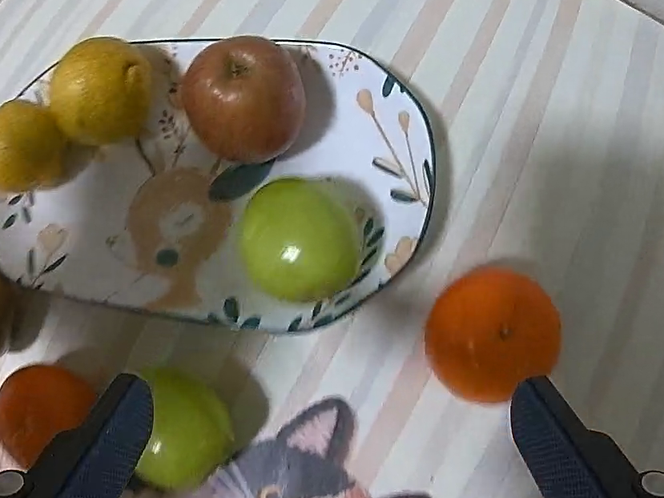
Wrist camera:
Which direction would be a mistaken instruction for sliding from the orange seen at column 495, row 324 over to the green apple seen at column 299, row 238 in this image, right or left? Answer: Right.
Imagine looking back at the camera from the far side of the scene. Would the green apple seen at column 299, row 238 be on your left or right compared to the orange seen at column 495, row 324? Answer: Right.
